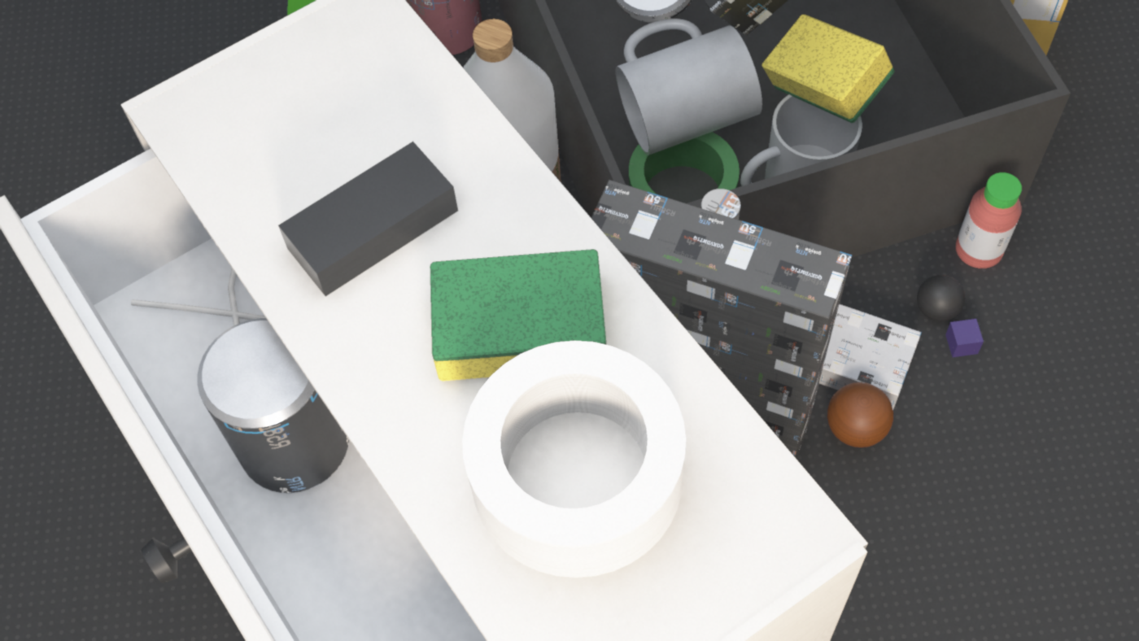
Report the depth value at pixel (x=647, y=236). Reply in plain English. Around 102.9 centimetres.
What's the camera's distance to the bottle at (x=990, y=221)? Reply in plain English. I'd say 127.9 centimetres.
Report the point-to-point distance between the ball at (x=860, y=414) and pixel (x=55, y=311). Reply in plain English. Around 67.1 centimetres.
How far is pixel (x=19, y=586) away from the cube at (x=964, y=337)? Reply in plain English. About 85.8 centimetres.
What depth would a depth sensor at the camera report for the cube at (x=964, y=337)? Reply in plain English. It's about 128.1 centimetres away.
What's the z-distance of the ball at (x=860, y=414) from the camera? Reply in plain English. Maybe 121.5 centimetres.
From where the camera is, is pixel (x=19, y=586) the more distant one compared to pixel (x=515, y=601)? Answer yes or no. yes
